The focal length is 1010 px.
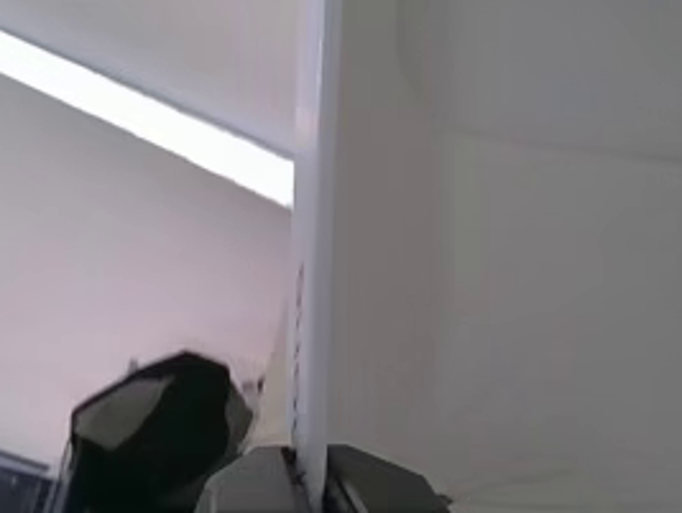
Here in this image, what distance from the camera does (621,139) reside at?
0.510ft

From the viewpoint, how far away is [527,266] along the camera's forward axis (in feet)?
0.466

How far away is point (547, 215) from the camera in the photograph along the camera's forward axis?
0.480 feet

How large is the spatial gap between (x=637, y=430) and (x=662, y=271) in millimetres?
24

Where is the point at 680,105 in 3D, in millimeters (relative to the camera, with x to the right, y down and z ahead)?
(50, -22, 161)

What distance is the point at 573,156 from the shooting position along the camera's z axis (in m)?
0.152

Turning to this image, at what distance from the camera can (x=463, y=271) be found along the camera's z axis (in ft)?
0.456

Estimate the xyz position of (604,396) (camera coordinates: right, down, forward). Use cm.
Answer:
(3.4, 1.9, 13.7)

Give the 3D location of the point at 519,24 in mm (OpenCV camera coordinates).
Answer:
(26, -34, 159)

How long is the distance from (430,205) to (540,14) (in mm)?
39

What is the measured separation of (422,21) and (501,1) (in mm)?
13

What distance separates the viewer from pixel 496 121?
151 millimetres

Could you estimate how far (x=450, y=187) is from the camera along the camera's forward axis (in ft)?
0.472

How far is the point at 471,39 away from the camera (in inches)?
6.13

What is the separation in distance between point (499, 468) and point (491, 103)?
5.3 centimetres

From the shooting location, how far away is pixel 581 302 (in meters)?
0.142

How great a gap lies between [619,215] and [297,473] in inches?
3.07
